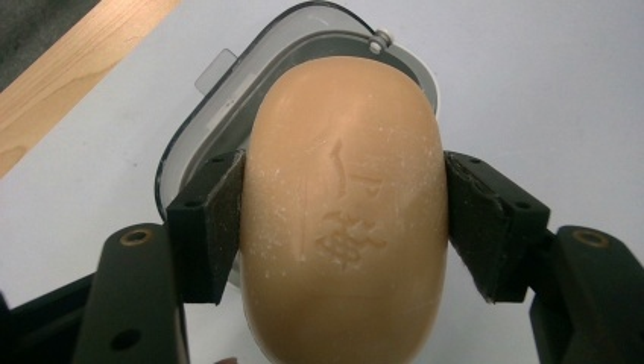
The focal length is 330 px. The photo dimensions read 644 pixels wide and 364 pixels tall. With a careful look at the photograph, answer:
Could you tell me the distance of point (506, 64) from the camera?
196 mm

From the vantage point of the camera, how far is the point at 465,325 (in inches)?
6.76

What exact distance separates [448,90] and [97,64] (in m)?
0.228

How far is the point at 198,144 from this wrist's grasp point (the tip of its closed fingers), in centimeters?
7.2

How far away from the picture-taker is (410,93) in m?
0.091

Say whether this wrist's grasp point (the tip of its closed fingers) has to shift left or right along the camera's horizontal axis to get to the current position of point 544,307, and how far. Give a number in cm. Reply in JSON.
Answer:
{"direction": "right", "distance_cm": 4.2}

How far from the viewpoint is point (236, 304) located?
17.6 cm

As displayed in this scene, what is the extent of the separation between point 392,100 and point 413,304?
0.051m

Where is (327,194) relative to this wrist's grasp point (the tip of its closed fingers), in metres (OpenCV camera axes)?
(-0.004, 0.008, -0.031)

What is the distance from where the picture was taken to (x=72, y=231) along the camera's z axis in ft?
0.602

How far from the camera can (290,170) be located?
0.260 feet

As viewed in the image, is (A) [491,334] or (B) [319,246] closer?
(B) [319,246]

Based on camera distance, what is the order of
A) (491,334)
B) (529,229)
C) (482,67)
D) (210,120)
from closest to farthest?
(529,229) → (210,120) → (491,334) → (482,67)

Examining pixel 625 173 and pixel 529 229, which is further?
pixel 625 173

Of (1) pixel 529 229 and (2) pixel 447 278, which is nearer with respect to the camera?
(1) pixel 529 229

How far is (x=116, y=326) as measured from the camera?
49mm

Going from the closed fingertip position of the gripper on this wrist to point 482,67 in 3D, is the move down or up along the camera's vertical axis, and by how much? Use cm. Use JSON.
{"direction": "up", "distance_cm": 6.4}

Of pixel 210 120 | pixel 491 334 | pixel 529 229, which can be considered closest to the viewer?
pixel 529 229

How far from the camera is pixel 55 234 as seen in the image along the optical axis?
0.183m

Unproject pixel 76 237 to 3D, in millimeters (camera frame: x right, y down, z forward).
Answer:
(-137, 31, 183)

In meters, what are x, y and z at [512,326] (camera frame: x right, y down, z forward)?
(0.100, 0.076, 0.171)

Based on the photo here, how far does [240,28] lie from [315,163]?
0.165m

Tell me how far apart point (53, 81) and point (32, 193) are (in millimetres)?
81

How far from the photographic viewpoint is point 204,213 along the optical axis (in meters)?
0.069

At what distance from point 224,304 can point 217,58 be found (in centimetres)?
14.3

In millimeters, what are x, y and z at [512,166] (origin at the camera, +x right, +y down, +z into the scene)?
(108, -9, 186)

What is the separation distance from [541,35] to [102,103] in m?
0.269
